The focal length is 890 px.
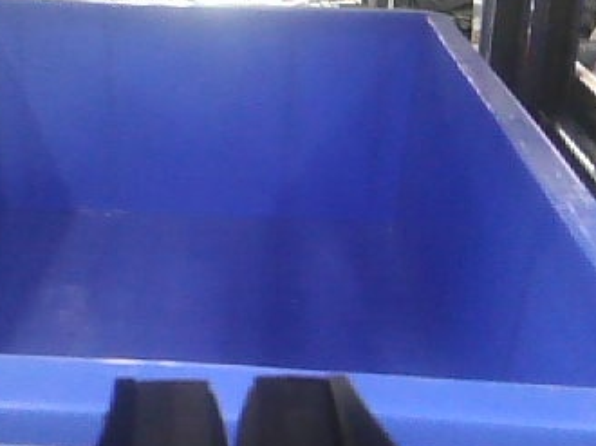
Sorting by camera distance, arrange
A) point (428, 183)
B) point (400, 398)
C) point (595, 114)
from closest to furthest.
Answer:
point (400, 398) < point (428, 183) < point (595, 114)

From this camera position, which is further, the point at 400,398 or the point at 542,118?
the point at 542,118

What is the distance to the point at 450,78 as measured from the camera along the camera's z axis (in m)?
0.549

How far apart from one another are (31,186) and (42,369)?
48.1cm

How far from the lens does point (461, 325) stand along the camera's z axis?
0.486 m

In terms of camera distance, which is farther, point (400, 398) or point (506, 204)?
point (506, 204)

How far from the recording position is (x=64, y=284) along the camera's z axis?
594mm

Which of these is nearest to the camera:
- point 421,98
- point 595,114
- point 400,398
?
point 400,398

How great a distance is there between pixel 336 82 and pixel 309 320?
0.198 m

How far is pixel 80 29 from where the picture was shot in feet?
2.133

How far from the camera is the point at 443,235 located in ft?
1.768

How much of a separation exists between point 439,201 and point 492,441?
33.0 centimetres

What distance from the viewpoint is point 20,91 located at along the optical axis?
0.660m

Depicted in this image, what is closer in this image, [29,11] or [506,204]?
[506,204]

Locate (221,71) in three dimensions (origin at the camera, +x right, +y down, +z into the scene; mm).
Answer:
(-58, -114, 666)

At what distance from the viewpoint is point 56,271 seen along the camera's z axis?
0.608 m

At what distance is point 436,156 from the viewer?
0.574 meters

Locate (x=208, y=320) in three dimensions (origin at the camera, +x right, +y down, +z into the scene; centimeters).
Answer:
(-5.7, 6.2, 56.4)

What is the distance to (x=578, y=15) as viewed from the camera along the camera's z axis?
1013mm

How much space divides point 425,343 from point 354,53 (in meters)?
0.232

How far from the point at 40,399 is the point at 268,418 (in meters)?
0.140

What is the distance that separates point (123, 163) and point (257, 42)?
0.462 ft

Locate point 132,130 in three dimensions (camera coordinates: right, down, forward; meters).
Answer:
(-0.128, -0.071, 0.680)
